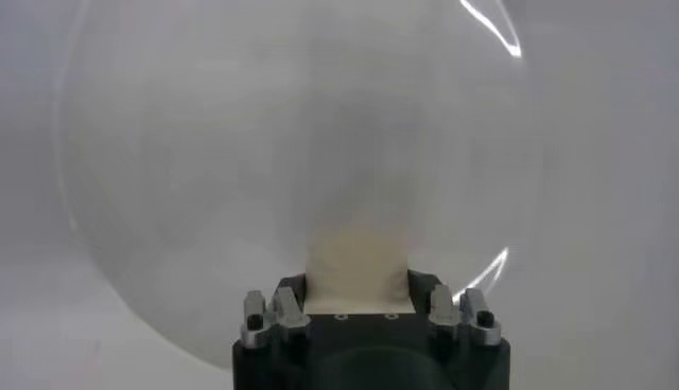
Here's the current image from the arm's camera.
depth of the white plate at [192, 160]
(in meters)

0.224 m.

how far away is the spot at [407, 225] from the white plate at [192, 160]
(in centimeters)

15.7 cm.

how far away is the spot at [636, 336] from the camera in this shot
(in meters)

0.330 m.

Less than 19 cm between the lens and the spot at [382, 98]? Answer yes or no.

No.

